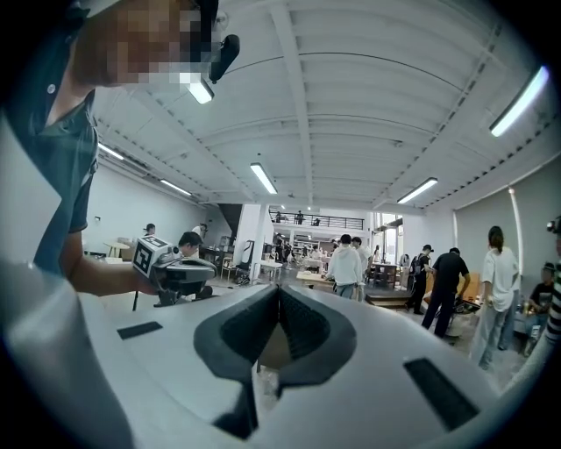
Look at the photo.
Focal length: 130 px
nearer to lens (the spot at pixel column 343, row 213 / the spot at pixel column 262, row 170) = spot at pixel column 262, row 170
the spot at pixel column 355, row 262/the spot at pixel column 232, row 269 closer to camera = spot at pixel column 355, row 262
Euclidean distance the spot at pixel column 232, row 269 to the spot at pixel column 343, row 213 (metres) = 4.84
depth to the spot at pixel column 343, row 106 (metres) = 1.15
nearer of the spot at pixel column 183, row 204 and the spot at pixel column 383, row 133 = spot at pixel column 383, row 133
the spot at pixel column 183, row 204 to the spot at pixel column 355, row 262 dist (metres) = 5.86
